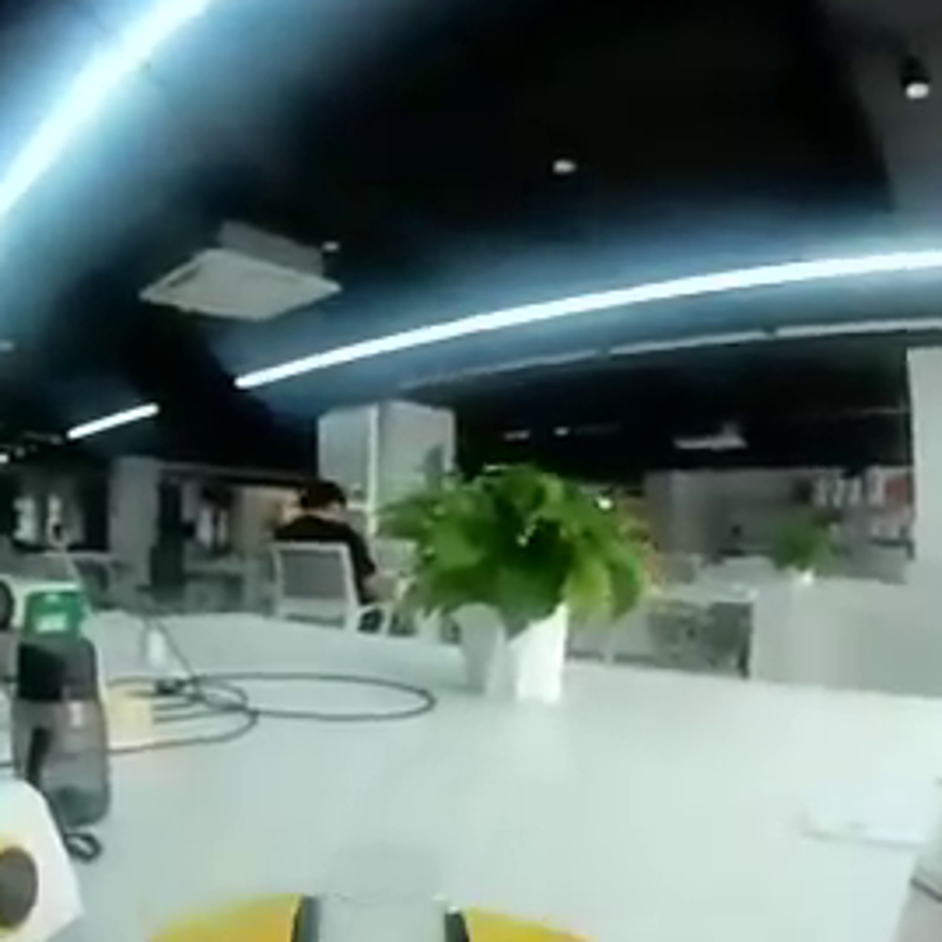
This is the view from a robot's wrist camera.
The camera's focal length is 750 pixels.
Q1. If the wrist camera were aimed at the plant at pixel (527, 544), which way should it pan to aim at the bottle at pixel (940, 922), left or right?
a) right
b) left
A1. a

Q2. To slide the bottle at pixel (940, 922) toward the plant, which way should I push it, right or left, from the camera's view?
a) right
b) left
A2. b

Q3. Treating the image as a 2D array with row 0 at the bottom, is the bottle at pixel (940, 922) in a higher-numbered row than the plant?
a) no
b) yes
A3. a

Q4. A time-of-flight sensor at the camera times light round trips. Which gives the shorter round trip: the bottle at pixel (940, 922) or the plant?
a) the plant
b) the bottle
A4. b

